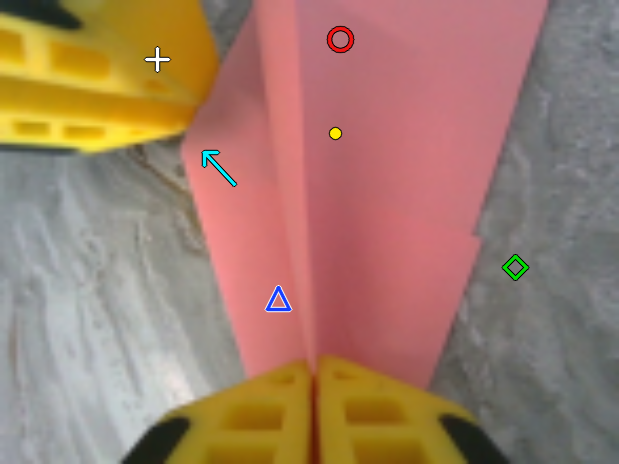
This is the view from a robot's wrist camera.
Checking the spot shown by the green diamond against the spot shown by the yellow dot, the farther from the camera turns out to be the spot shown by the yellow dot.
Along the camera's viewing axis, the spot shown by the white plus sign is 8 cm out.
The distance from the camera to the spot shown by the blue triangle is 11 cm.
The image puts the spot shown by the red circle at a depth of 12 cm.
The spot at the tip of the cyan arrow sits 12 cm from the camera.
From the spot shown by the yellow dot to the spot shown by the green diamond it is 6 cm.
